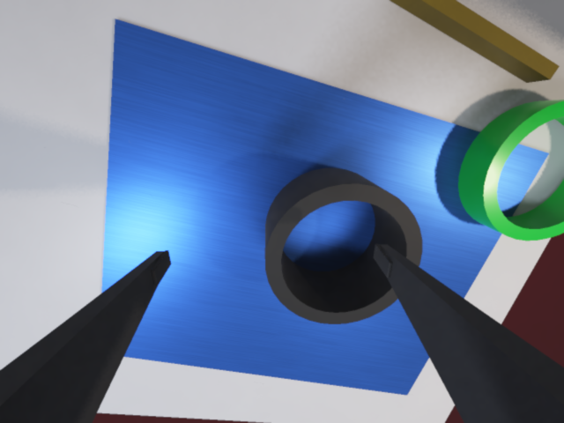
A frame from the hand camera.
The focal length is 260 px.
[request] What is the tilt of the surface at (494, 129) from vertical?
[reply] 0°
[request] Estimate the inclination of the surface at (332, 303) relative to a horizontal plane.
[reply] 90°
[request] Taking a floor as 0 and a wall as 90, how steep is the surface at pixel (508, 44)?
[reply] 0°
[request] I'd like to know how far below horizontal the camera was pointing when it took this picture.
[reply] 70°
